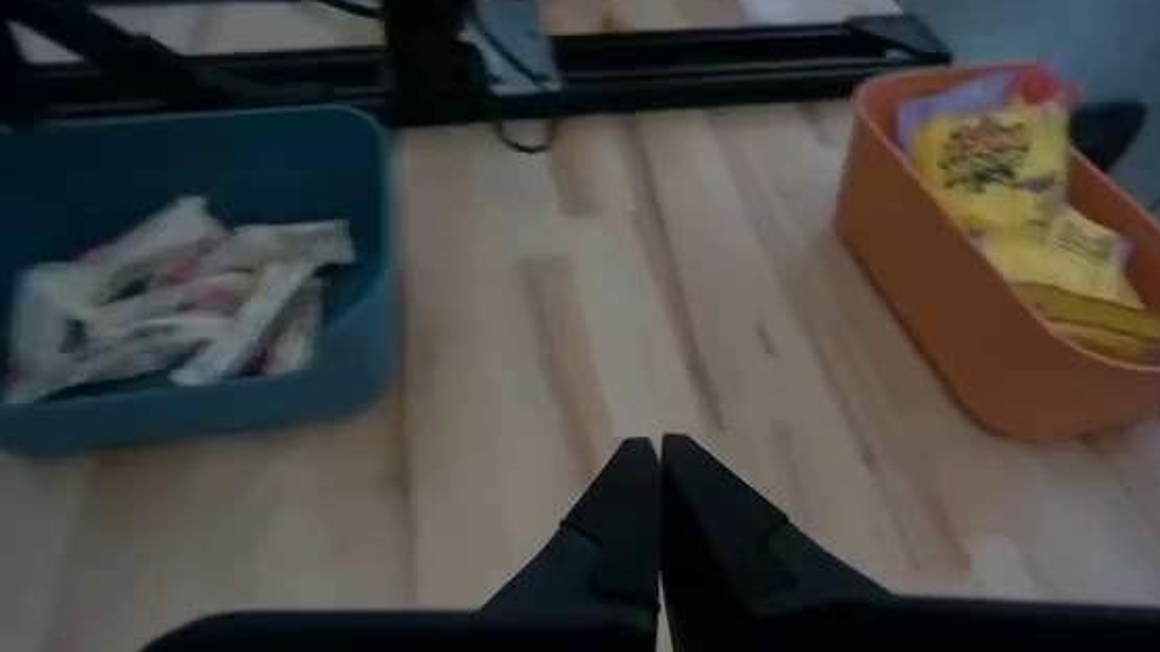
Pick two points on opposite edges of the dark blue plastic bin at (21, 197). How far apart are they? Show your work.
True span ≈ 15.2 cm
Edges: (131, 119), (157, 440)
Apparent span = √((157 − 131)² + (440 − 119)²) = 322 px
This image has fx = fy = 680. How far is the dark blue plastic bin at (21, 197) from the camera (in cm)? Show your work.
Depth = focal length × true span ÷ apparent span = 680 × 15.2 ÷ 322 = 32.1 cm
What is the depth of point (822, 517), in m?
0.297
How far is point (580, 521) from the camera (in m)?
0.075
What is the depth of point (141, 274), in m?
0.341
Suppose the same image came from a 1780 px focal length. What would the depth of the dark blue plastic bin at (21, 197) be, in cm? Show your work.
Depth = focal length × true span ÷ apparent span = 1780 × 15.2 ÷ 322 = 84.0 cm
